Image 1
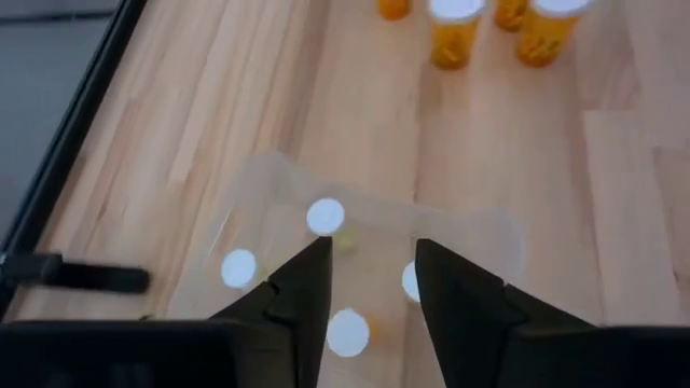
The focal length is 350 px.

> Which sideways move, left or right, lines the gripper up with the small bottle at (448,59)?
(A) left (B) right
B
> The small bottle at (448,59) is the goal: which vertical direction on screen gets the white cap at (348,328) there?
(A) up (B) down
A
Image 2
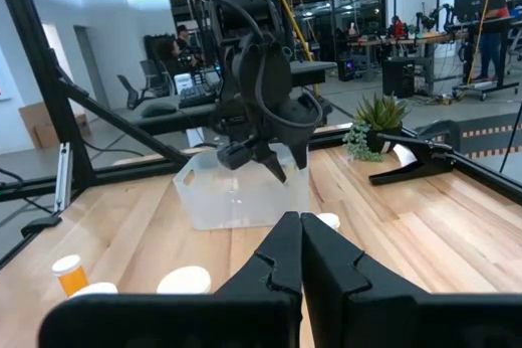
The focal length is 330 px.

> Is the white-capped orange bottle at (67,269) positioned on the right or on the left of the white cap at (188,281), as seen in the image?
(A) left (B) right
A
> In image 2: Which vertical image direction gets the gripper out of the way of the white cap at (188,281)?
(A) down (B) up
B
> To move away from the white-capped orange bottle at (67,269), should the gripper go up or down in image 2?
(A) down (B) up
B
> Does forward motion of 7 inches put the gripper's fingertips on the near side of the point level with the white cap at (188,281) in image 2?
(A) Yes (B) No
B
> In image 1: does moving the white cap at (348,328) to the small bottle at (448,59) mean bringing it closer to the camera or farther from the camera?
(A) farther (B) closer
A
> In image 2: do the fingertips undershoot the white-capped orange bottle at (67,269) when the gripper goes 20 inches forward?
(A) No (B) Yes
A
